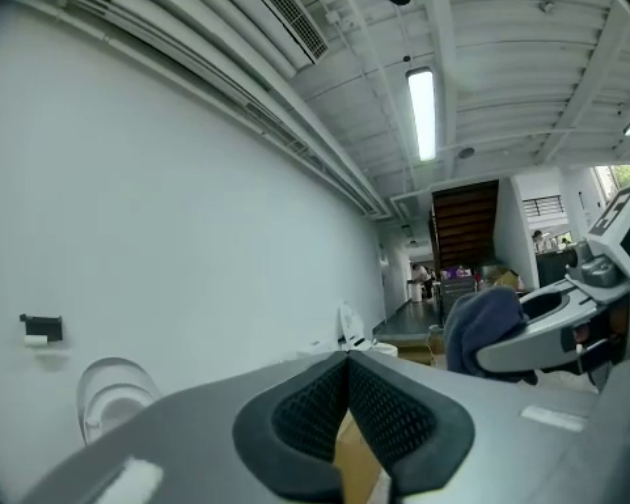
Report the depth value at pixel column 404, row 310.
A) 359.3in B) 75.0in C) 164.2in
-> C) 164.2in
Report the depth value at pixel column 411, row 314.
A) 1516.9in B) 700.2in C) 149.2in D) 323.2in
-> C) 149.2in
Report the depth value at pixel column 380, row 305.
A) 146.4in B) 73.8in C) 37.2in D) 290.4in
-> A) 146.4in
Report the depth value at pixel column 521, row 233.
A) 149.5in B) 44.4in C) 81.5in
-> C) 81.5in
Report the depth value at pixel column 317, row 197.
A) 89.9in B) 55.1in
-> A) 89.9in
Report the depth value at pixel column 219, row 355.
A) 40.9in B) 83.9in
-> A) 40.9in
